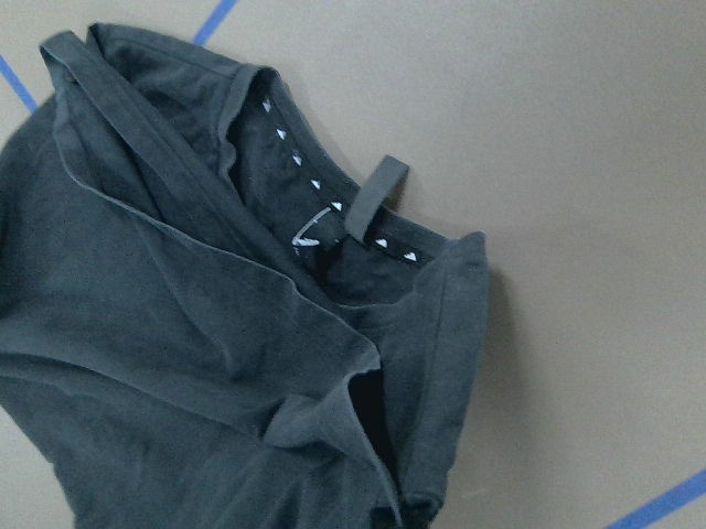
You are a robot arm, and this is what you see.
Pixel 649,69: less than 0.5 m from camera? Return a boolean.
True

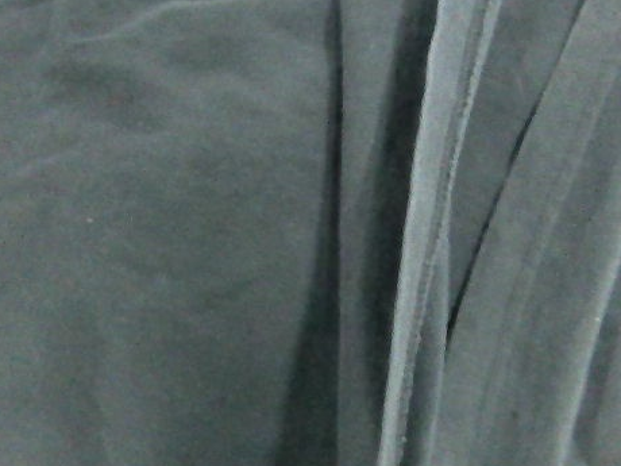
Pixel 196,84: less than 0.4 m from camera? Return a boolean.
True

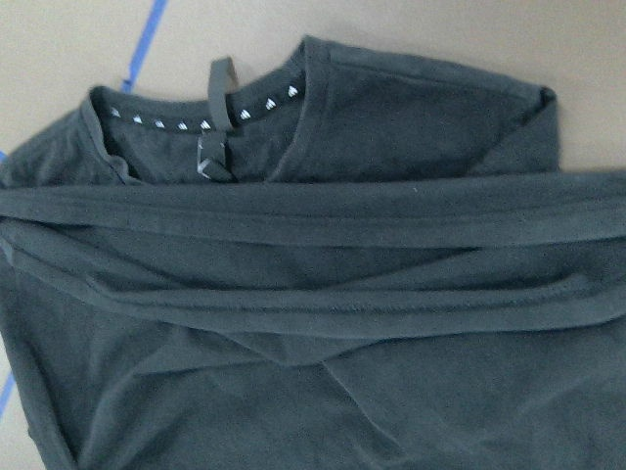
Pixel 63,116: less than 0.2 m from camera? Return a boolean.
False

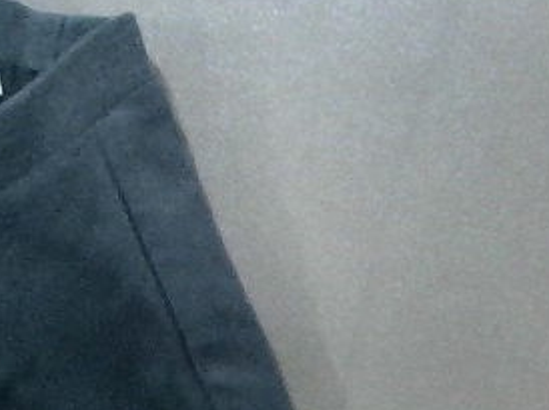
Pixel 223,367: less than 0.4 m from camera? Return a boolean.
True

